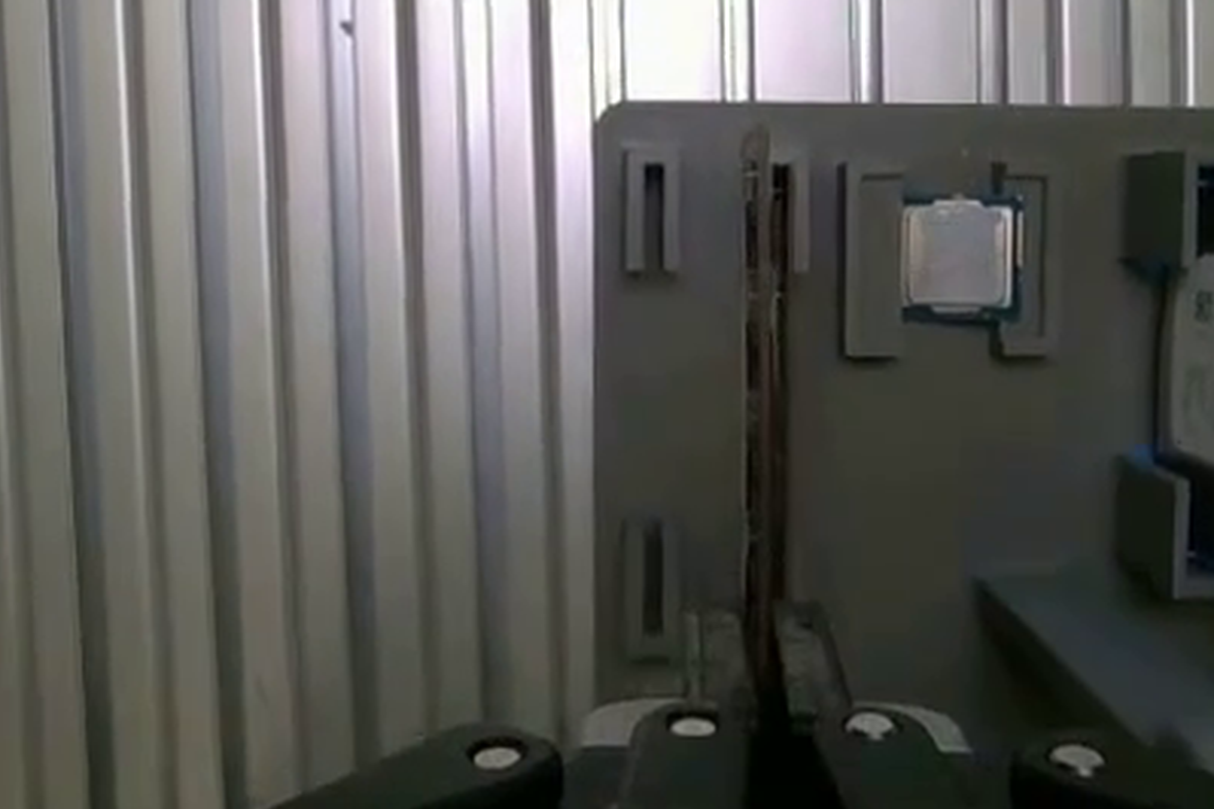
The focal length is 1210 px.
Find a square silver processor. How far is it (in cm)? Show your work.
Pixel: (959, 241)
Endpoints: (959, 199), (959, 317)
Size in pixels = 317 - 199 = 118 px
Actual size ≈ 3.4 cm
Distance = focal length × actual size / size in pixels = 1210 × 3.4 / 118 = 34.9 cm
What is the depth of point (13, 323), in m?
0.348
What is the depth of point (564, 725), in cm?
36.0
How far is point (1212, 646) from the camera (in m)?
0.370
